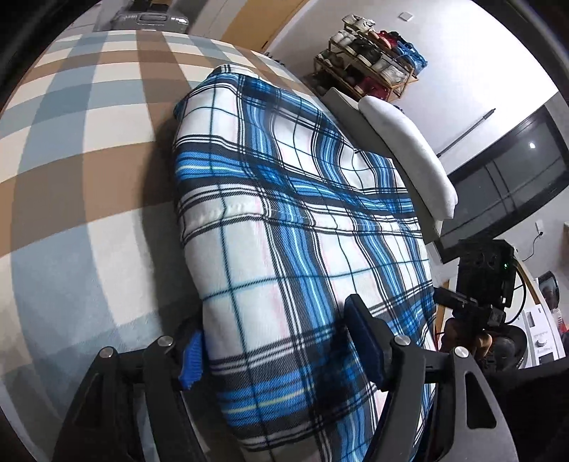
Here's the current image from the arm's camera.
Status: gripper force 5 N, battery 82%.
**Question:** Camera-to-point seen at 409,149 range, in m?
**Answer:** Looks like 0.306 m.

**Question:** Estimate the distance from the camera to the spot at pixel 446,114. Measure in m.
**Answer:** I'd say 0.927 m.

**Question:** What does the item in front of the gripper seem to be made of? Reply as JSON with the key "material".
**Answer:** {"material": "fabric"}

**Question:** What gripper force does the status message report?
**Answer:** The reported gripper force is 5 N.

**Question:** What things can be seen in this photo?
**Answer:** There is a blue, white and black plaid cloth item, a checked covering under it, black gripper fingers, a rack of shoes and a dark screen.

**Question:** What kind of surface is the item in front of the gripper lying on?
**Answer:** A checked cloth covering

